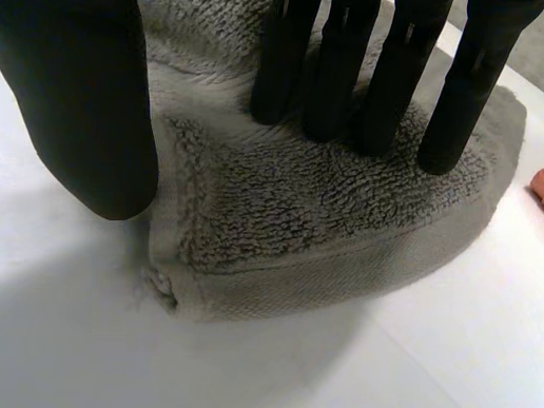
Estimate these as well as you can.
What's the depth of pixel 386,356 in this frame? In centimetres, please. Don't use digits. fourteen centimetres
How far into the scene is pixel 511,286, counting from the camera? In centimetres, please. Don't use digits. eighteen centimetres
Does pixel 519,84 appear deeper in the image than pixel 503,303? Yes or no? yes
